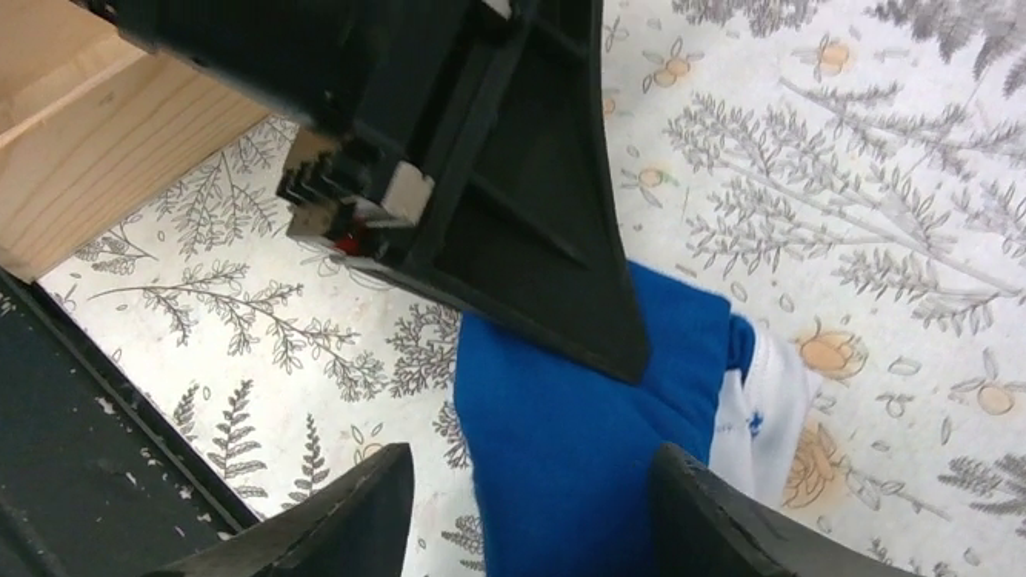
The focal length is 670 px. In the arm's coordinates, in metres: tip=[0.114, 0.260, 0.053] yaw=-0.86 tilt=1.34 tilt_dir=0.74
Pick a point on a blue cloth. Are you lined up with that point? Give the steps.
Blue cloth: at (566, 430)
Where the gripper would land if lowered straight down: (535, 475)
Gap right in the picture ≈ 0.008 m
Gap up in the picture ≈ 0.011 m
Picture right, in the arm's axes = (cos(yaw), sin(yaw)) = (cos(-0.86), sin(-0.86)) = (0.652, -0.758)
Picture up, in the arm's axes = (-sin(yaw), cos(yaw)) = (0.758, 0.652)
Move = gap right × picture right + gap up × picture up = 0.008 × (0.652, -0.758) + 0.011 × (0.758, 0.652) = (0.014, 0.001) m
Target = tip + move = (0.114, 0.260) + (0.014, 0.001) = (0.128, 0.261) m
Distance to move = √(0.014² + 0.001²) = 0.014 m
Lined up (within 0.02 m)? 0.014 < 0.02, so yes
